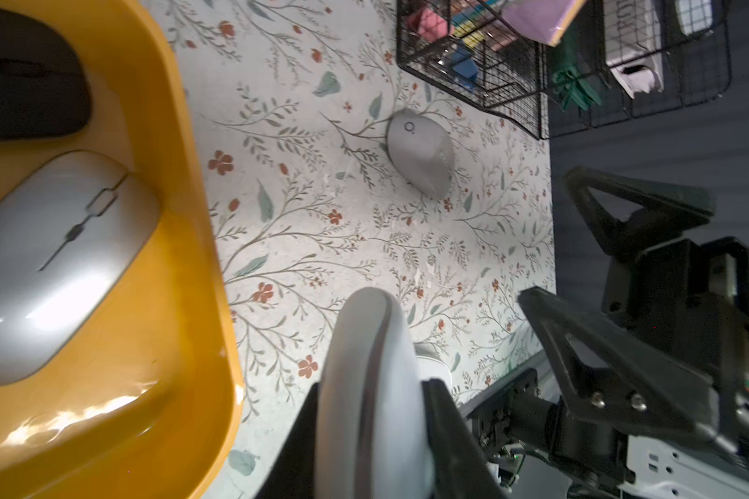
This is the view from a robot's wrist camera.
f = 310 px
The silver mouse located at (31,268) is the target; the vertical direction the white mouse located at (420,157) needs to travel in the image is down.
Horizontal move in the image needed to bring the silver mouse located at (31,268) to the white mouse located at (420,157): right.
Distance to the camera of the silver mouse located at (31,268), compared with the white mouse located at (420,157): closer.
